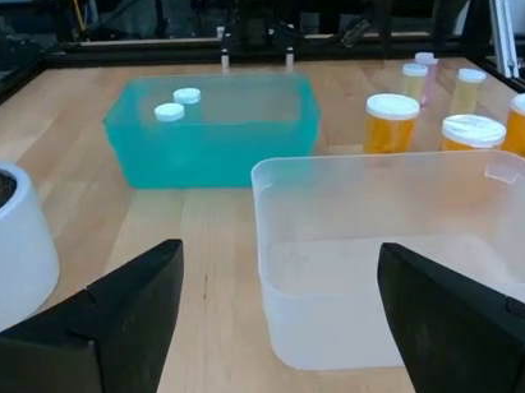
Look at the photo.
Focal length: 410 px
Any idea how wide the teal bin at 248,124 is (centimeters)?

18.2 centimeters

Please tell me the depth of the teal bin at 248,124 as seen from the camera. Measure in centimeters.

35.0 centimeters

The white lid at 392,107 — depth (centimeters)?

36.8 centimeters

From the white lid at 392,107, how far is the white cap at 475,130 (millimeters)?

72 millimeters

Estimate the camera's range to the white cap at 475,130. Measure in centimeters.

32.3 centimeters

